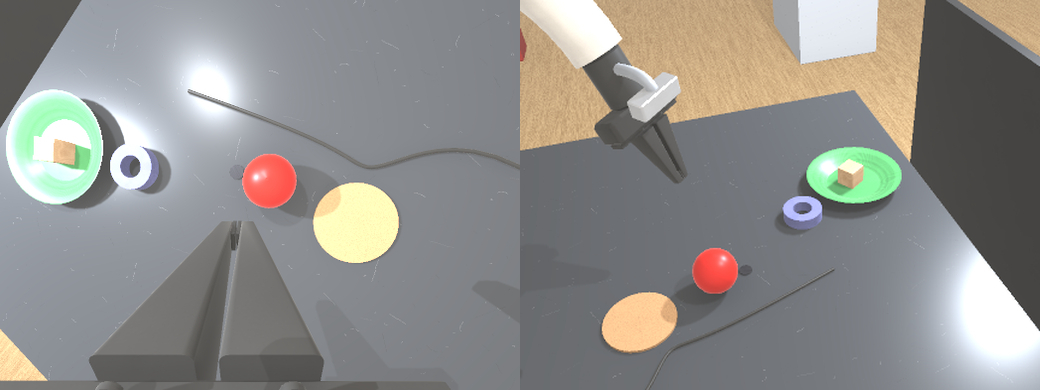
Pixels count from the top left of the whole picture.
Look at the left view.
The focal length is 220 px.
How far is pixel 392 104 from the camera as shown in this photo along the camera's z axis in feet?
0.97

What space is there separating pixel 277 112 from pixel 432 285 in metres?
0.30

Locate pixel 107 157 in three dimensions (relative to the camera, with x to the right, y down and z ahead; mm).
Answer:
(-234, -57, 339)

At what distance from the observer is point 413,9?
0.969 ft

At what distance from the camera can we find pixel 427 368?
28.2 cm

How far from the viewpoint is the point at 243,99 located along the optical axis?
0.32 meters

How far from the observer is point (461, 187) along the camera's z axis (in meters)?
0.28

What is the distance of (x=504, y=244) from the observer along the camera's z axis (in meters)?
0.28

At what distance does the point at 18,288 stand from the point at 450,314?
0.66 m

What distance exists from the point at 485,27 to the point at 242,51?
0.29 m

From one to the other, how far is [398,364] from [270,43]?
1.508ft

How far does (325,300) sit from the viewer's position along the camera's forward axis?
0.30 m

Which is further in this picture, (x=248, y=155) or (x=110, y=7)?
(x=110, y=7)

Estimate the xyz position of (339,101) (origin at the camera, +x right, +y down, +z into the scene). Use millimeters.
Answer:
(102, -119, 302)

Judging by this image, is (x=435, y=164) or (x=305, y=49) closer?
(x=435, y=164)

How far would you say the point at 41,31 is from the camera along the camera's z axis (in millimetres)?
458
